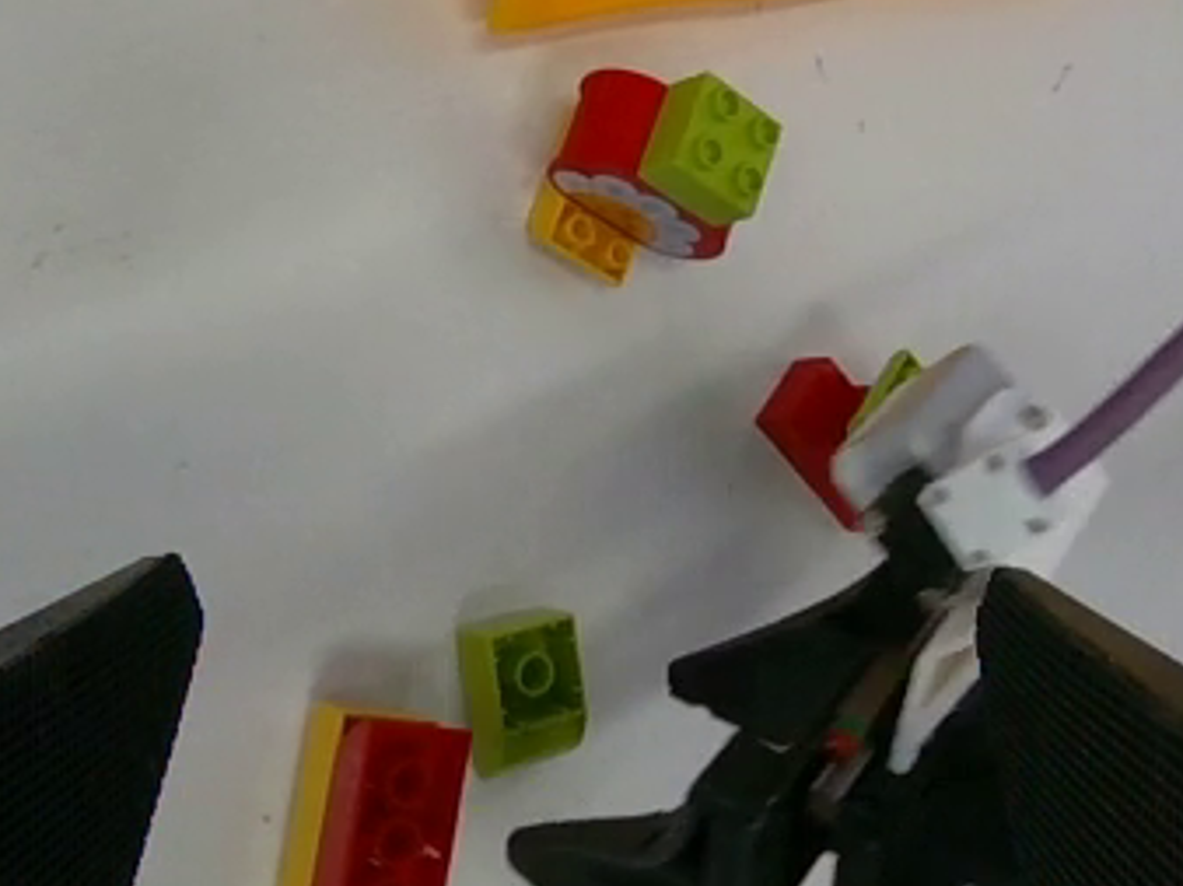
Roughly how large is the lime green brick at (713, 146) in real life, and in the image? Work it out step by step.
True size ≈ 3.6 cm
Edge pixels: (682, 209), (739, 96)
Size in pixels = √((739 - 682)² + (209 - 96)²) = 127 px
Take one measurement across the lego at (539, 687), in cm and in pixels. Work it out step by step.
True size ≈ 3.7 cm
Edge pixels: (467, 700), (581, 681)
Size in pixels = √((581 - 467)² + (700 - 681)²) = 116 px
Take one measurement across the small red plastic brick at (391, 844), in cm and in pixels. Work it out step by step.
True size ≈ 3.6 cm
Edge pixels: (324, 833), (452, 854)
Size in pixels = √((452 - 324)² + (854 - 833)²) = 130 px
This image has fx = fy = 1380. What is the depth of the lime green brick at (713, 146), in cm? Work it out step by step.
Depth = focal length · true size / size in pixels = 1380 · 3.6 / 127 = 39.1 cm
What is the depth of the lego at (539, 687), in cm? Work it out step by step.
Depth = focal length · true size / size in pixels = 1380 · 3.7 / 116 = 44.0 cm
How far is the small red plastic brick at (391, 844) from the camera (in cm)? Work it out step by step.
Depth = focal length · true size / size in pixels = 1380 · 3.6 / 130 = 38.2 cm
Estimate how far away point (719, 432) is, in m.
0.491
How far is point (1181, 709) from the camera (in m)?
0.103
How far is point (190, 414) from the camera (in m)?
0.380
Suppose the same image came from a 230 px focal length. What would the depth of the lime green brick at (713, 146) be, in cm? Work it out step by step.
Depth = focal length · true size / size in pixels = 230 · 3.6 / 127 = 6.5 cm
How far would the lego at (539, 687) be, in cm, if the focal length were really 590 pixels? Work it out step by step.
Depth = focal length · true size / size in pixels = 590 · 3.7 / 116 = 18.8 cm
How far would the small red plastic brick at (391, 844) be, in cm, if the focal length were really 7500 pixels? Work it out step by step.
Depth = focal length · true size / size in pixels = 7500 · 3.6 / 130 = 207.7 cm
